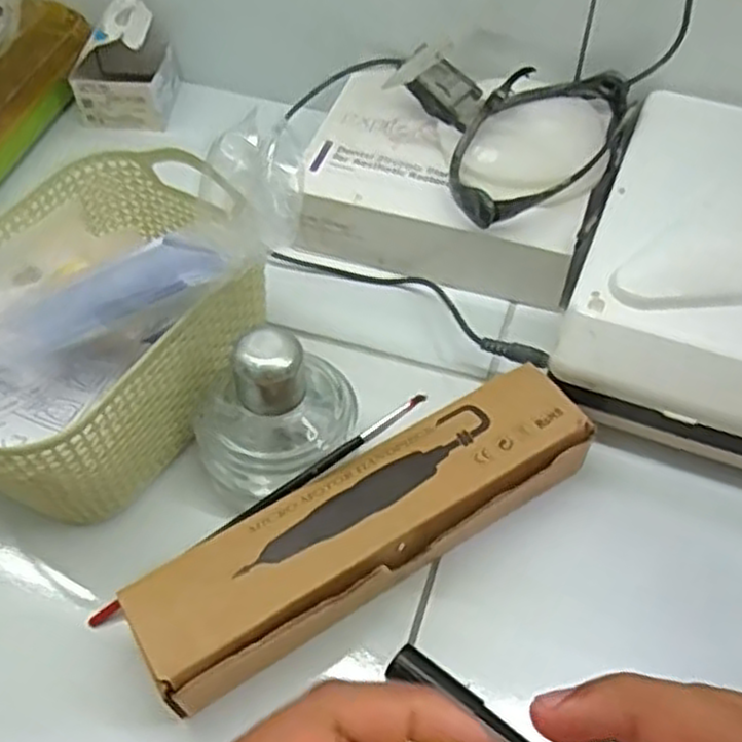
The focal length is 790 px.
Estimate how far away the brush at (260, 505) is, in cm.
33.9
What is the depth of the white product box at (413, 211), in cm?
46.2
